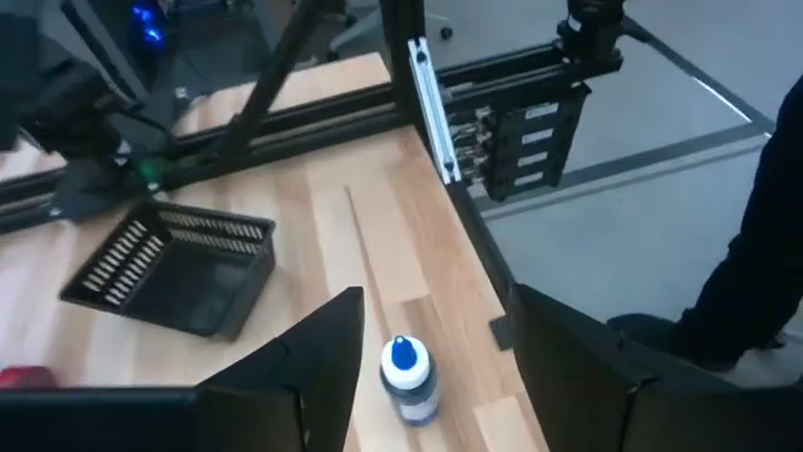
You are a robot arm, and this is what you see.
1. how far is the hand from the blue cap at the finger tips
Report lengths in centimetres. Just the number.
12.9
